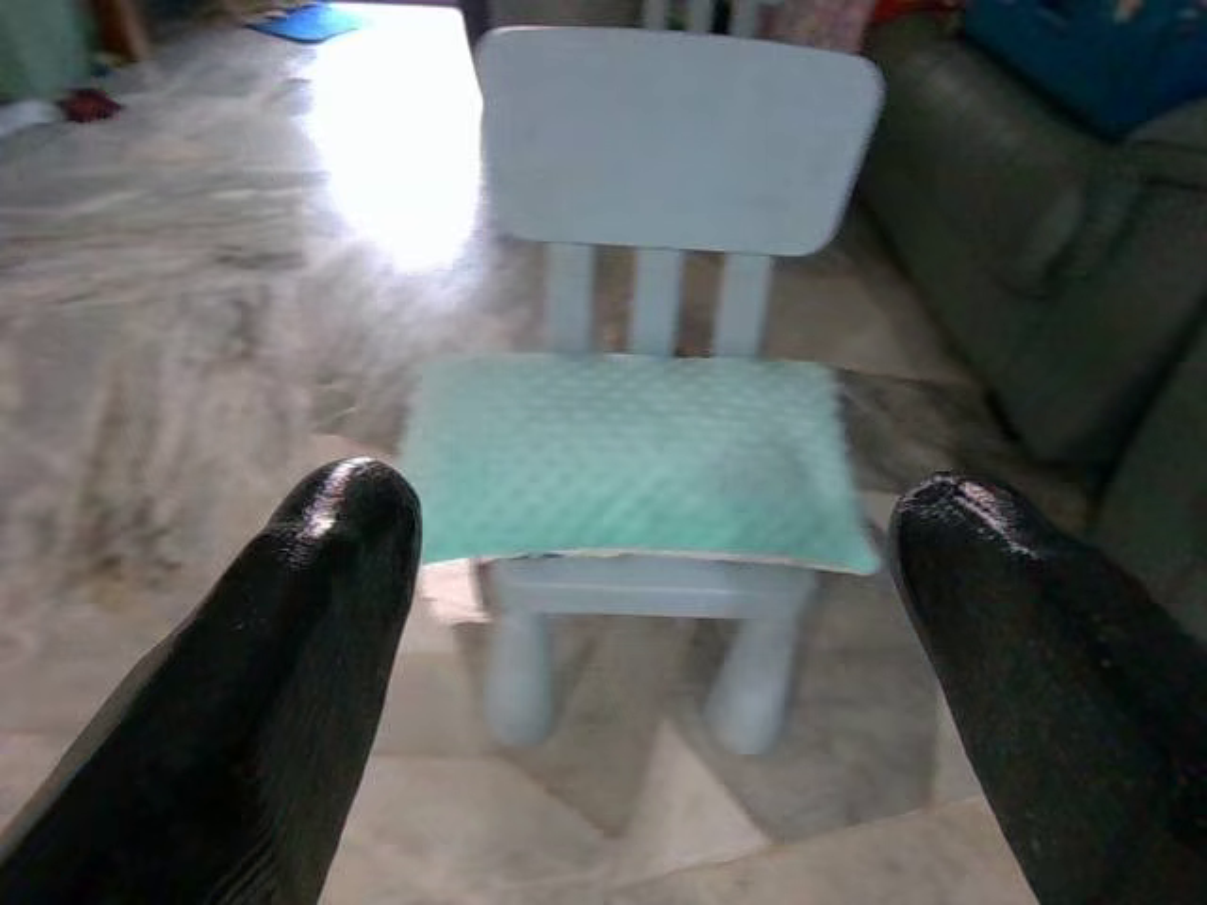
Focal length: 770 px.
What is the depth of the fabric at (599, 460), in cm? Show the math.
Physical size ≈ 40.0 cm
Opposite edges: (404, 455), (847, 467)
Size in the image = √((847 - 404)² + (467 - 455)²) = 443 px
Distance = focal length · physical size / size in the image = 770 · 40.0 / 443 = 69.5 cm
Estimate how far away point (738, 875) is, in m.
0.794
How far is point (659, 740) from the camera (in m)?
0.884
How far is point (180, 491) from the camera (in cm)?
108.7
